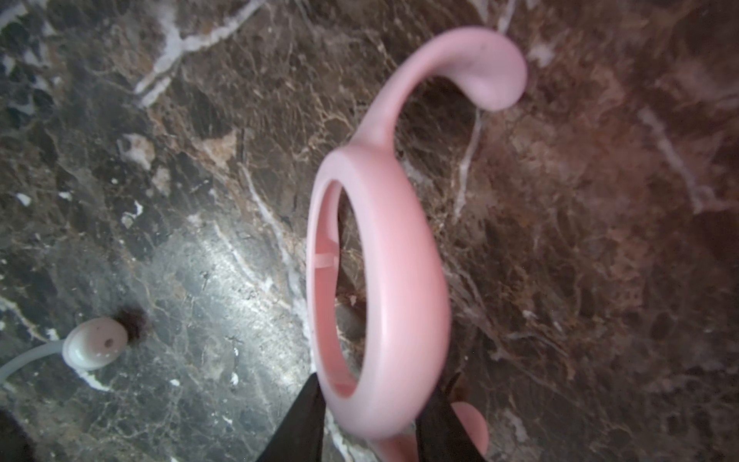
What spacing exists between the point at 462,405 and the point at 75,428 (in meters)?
0.18

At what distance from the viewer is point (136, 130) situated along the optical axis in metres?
0.11

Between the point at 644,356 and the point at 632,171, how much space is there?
0.07 meters

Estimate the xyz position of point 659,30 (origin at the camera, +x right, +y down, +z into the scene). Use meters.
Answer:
(0.101, -0.067, 0.089)

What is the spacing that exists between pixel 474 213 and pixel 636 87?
68 millimetres

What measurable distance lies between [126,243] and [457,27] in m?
0.16

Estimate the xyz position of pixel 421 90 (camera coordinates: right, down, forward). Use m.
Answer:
(0.021, -0.052, 0.097)

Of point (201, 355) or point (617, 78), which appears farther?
point (201, 355)

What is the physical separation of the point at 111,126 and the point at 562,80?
17.8 cm

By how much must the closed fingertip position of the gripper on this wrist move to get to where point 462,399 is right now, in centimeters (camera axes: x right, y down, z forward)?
(4.0, 1.4, 1.5)

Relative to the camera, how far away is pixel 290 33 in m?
0.10

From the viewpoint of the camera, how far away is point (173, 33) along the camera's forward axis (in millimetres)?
101

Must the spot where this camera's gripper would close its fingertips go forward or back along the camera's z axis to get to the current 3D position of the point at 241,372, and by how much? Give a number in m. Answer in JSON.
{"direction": "forward", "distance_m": 0.021}

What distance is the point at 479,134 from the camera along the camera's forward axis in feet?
0.32

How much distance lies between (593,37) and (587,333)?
10.2 cm

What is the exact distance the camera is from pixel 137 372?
0.394 feet

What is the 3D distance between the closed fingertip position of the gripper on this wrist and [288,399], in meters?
0.04

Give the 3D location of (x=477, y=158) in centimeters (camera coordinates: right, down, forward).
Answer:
(4.3, -2.8, 9.9)

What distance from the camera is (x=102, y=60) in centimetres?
10.4

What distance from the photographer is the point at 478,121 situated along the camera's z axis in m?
0.10

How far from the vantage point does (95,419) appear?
0.410 feet

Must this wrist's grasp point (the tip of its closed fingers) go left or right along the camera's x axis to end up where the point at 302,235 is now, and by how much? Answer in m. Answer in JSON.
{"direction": "left", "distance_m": 0.027}

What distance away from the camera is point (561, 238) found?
0.327 ft
